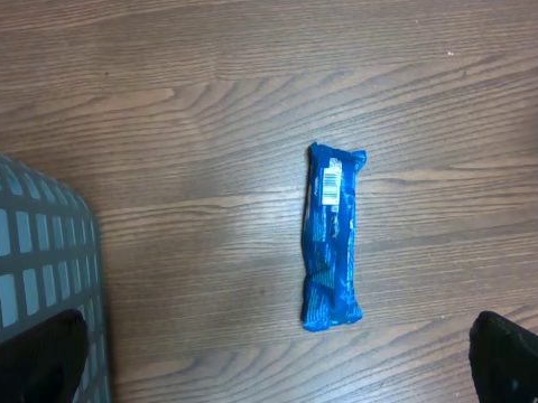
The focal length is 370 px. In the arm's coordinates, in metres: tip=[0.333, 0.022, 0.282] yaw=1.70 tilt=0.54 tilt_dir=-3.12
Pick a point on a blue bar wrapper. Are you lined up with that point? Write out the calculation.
Blue bar wrapper: pixel (331, 242)
Spot straight below the gripper: (255, 256)
Error right in the image ≈ 0.075 m
Error up in the image ≈ 0.017 m
Image right, in the arm's axes = (cos(yaw), sin(yaw)) = (cos(1.70), sin(1.70)) = (-0.129, 0.992)
Image up, in the arm's axes = (-sin(yaw), cos(yaw)) = (-0.992, -0.129)
Move = error right * image right + error up * image up = 0.075 * (-0.129, 0.992) + 0.017 * (-0.992, -0.129) = (-0.027, 0.072) m
Target = tip + move = (0.333, 0.022) + (-0.027, 0.072) = (0.306, 0.094) m
Distance to move = sqrt((-0.027)^2 + 0.072^2) = 0.077 m
Lined up (within 0.02 m)? 0.077 >= 0.02, so no
